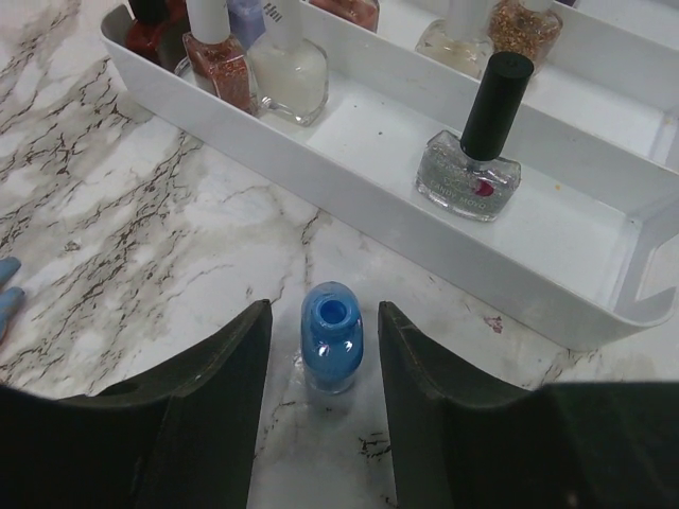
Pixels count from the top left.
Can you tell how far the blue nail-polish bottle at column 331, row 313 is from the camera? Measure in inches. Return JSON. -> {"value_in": 5.0}
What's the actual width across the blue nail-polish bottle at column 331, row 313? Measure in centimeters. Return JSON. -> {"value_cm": 1.9}
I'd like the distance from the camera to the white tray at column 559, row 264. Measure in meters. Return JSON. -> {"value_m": 0.184}
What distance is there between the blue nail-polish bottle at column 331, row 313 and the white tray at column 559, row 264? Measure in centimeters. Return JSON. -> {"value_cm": 11.6}
